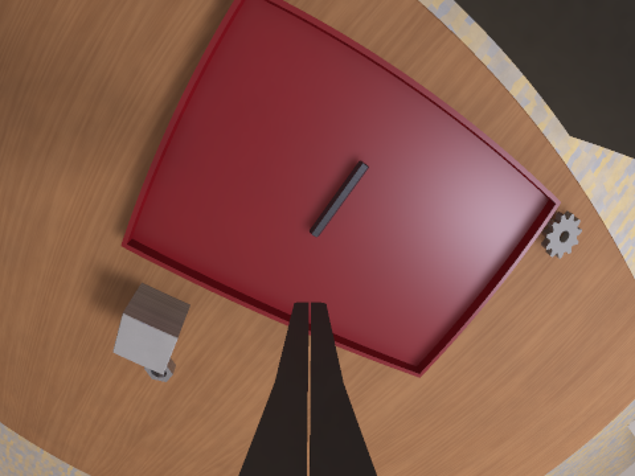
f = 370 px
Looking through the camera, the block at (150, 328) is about 0.26 meters away.
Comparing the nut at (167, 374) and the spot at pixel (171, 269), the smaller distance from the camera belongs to the spot at pixel (171, 269).
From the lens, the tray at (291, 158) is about 0.26 meters away.
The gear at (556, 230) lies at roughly 0.29 meters from the camera.
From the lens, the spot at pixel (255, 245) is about 0.28 meters away.
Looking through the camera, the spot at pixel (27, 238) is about 0.27 meters away.
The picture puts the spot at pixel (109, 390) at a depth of 0.35 meters.
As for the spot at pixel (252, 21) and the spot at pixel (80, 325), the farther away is the spot at pixel (80, 325).
